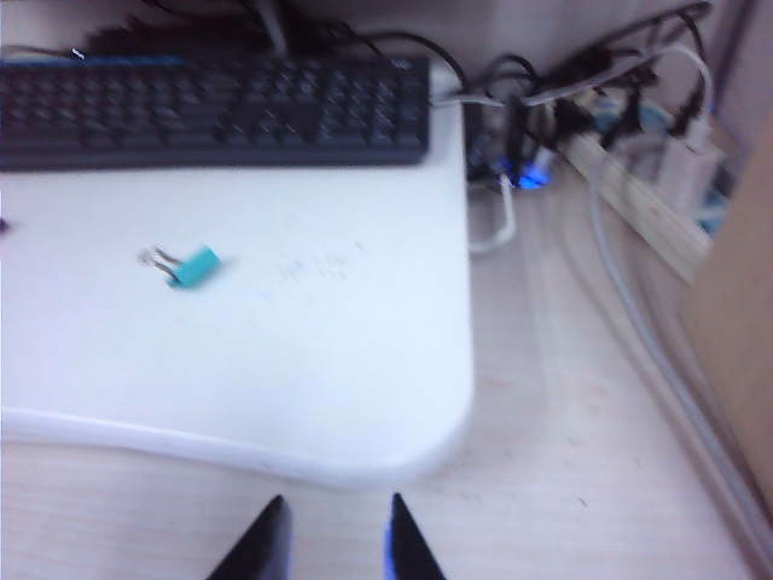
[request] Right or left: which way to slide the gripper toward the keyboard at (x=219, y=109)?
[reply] left
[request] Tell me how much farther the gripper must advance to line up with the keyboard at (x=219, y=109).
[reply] 14.1 in
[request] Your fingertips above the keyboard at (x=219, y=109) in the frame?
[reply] no
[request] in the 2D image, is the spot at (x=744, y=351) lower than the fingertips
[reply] no
